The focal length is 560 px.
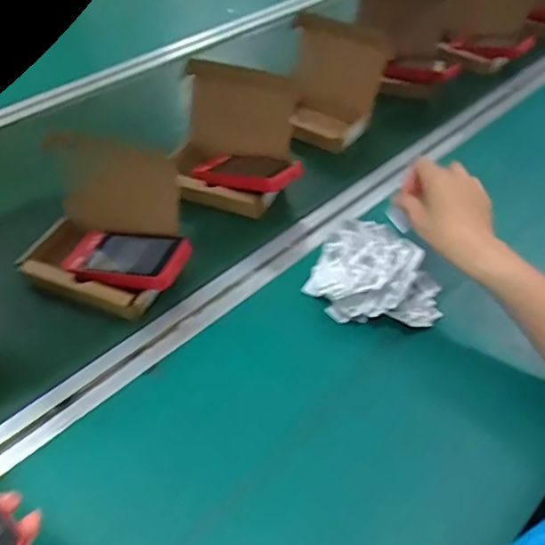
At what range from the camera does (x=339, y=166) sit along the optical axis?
0.782 m

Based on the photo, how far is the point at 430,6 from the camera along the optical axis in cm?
97.8

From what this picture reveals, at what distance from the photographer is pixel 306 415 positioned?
0.555 metres

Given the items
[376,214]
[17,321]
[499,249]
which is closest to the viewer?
[499,249]

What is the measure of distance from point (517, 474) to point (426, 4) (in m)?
0.822

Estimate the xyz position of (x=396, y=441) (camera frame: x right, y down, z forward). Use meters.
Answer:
(0.117, 0.159, 0.526)

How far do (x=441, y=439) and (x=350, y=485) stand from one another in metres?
0.095

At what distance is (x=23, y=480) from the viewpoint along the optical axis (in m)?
0.430

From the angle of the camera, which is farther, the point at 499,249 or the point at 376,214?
the point at 376,214

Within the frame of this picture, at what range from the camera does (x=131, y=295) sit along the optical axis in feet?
1.720

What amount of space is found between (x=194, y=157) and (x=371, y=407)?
0.390 meters

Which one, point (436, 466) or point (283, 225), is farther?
point (283, 225)

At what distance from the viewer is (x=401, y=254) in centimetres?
53.1

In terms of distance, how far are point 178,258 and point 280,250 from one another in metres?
0.136

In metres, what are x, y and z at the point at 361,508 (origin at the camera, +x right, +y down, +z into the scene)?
(0.082, 0.220, 0.518)

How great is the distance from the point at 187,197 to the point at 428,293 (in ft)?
0.973

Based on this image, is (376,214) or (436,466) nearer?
(436,466)

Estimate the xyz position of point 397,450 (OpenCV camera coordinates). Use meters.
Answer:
(0.118, 0.167, 0.524)

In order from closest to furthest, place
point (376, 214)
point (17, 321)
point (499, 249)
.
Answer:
1. point (499, 249)
2. point (17, 321)
3. point (376, 214)

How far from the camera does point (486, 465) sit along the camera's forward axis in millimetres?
492

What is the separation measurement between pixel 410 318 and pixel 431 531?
191 millimetres

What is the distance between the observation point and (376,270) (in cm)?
52.7

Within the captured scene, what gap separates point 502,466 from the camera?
1.596 ft
